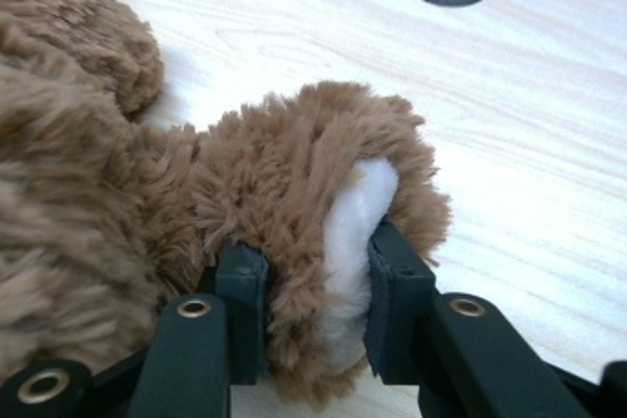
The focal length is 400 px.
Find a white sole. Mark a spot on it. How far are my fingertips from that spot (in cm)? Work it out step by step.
Where the fingertips would meet: pixel (304, 241), depth ≈ 11.2 cm
White sole: pixel (356, 238), depth ≈ 8.1 cm
Ahead = object depth − fingertip depth = 8.1 − 11.2 = -3.1 cm
Right of the fingertips ≈ 0.8 cm
Down from the fingertips ≈ -0.3 cm
Distance = √(ahead² + right² + down²) = √((-3.1)² + 0.8² + (-0.3)²) = 3.2 cm
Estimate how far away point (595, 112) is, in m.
0.17
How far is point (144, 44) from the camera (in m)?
0.17
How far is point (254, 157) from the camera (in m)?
0.09
